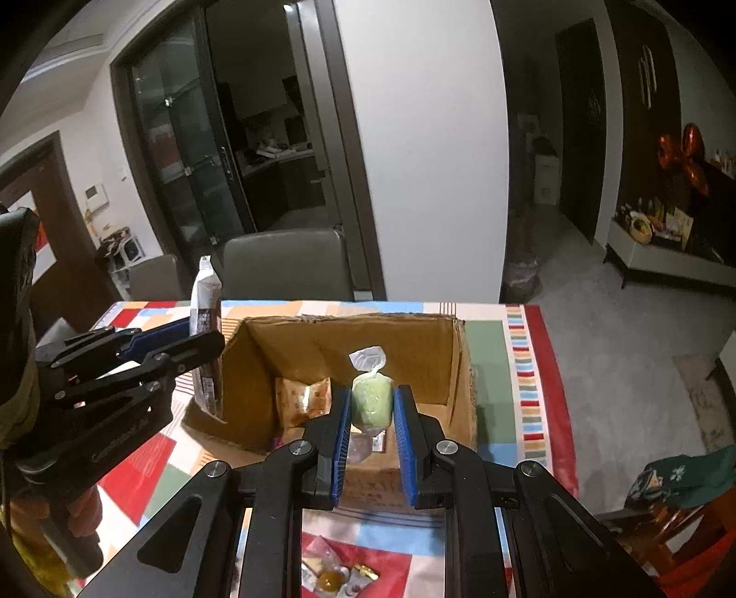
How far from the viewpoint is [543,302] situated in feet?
4.92

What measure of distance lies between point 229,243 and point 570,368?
148.3 centimetres

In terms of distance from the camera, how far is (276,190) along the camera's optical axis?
10.357ft

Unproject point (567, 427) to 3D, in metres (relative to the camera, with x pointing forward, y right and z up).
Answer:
(0.273, 0.243, -0.137)

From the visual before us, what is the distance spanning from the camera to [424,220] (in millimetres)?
1191

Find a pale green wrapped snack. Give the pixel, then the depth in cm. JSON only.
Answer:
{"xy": [371, 398], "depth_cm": 11.7}

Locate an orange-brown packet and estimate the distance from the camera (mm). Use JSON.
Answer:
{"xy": [304, 398], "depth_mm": 323}

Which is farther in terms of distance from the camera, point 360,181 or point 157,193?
point 157,193

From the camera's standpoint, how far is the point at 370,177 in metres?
1.11

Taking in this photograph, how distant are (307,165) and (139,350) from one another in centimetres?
340.9

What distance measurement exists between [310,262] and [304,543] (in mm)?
528

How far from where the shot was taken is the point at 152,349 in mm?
135

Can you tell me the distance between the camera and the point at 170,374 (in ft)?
0.37

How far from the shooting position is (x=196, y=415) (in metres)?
0.21

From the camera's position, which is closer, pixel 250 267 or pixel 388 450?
pixel 388 450

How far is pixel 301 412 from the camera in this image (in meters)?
0.32

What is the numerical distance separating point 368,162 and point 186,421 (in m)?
1.14

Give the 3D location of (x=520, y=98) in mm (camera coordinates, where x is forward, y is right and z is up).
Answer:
(2205, 1705, 2526)

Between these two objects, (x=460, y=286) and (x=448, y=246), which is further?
(x=460, y=286)
